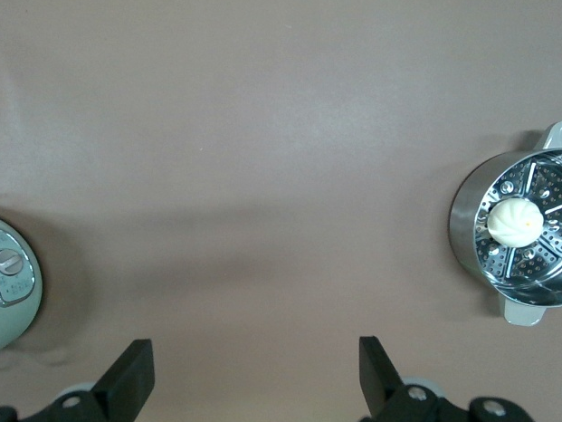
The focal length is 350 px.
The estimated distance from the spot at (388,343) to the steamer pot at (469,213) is 26 centimetres.
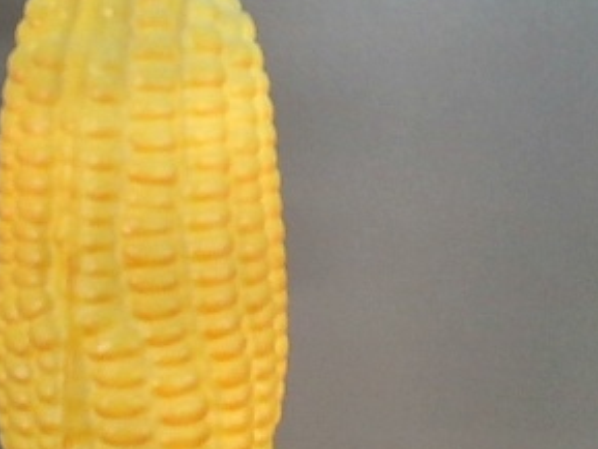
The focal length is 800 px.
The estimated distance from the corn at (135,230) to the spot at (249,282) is 2 centimetres.
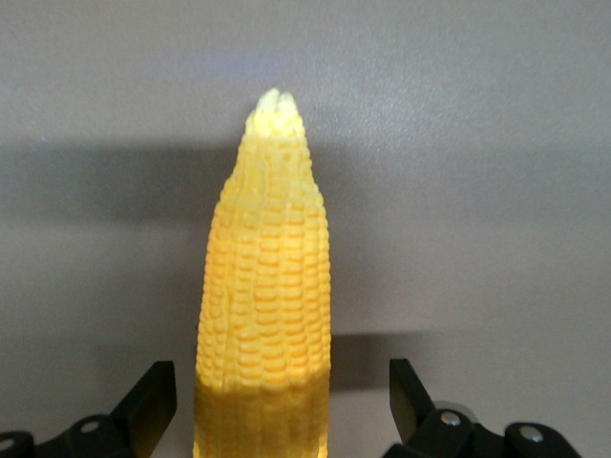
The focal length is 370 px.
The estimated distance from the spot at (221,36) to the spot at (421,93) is 7 centimetres.
